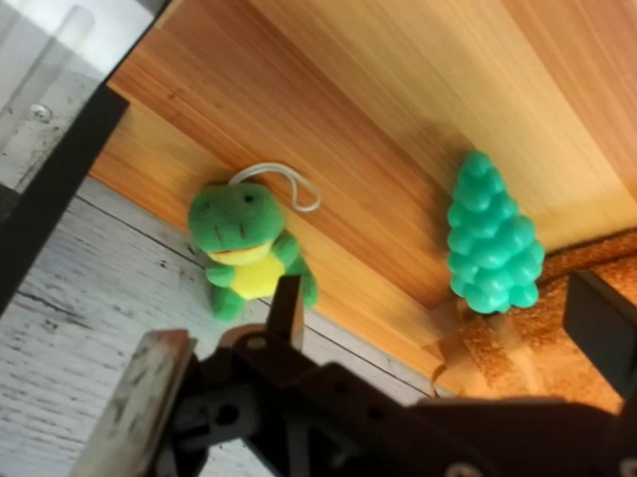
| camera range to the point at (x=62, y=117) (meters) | 0.197 |
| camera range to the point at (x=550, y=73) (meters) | 0.167 |
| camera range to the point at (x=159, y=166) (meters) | 0.212 |
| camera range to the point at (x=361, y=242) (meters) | 0.238 |
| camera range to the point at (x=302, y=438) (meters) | 0.096 |
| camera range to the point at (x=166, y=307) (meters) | 0.219 |
